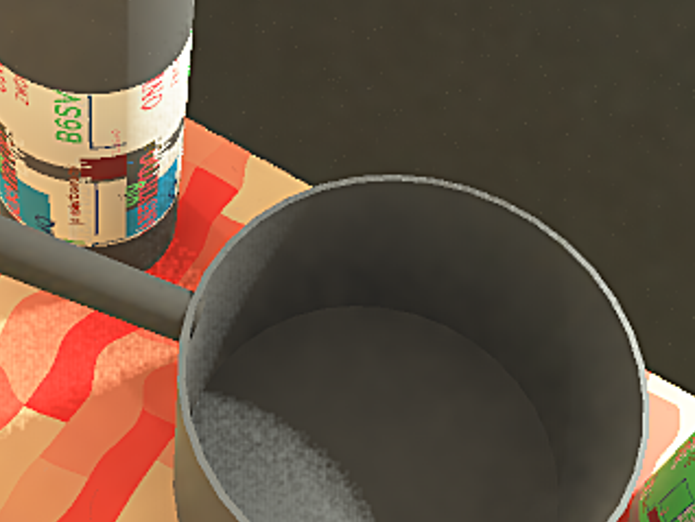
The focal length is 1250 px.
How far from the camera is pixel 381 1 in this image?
107.0 centimetres

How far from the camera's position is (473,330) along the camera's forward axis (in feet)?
2.142

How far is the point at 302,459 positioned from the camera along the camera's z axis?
610 mm

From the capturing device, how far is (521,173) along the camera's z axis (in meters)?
1.142

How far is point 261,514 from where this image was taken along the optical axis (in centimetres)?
59.2

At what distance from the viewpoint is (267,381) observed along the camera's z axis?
0.629 metres

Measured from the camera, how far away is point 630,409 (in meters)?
0.542

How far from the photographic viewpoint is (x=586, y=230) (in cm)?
115.4
